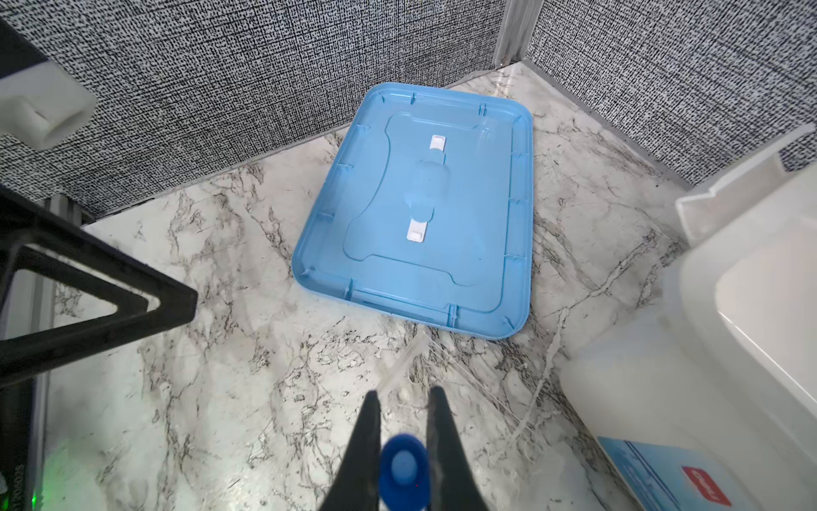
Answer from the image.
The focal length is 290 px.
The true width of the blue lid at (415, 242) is 10 inches.
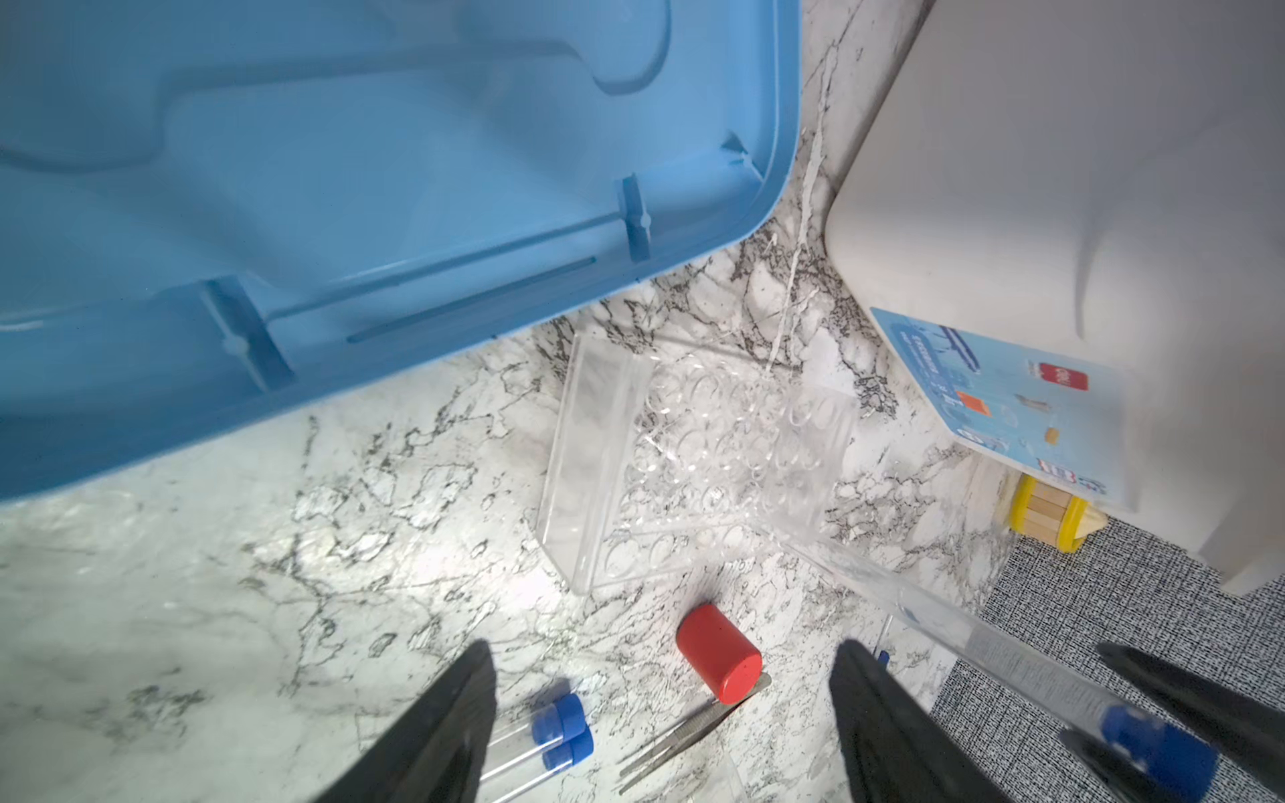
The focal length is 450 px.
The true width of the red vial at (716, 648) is 1 inch.
